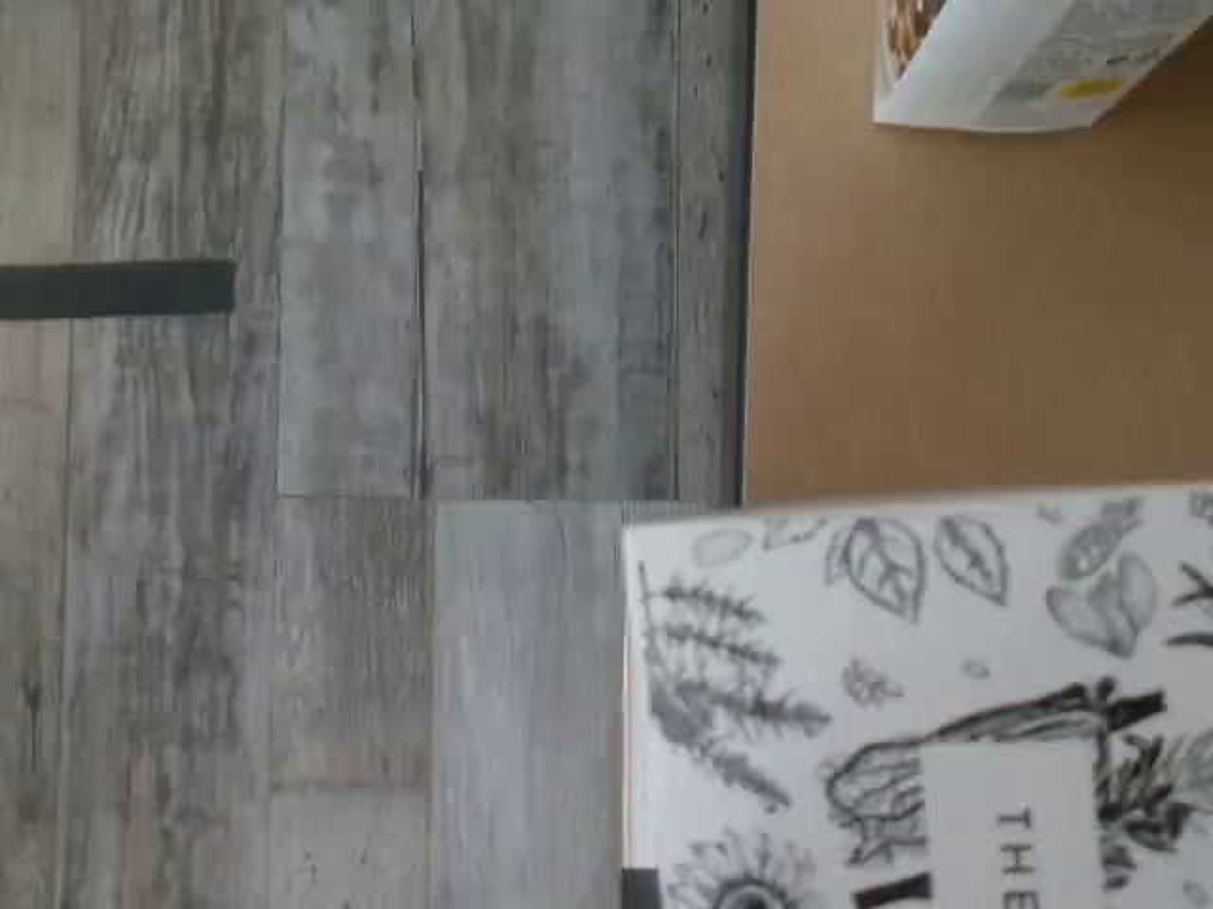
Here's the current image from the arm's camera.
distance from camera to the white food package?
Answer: 260 millimeters
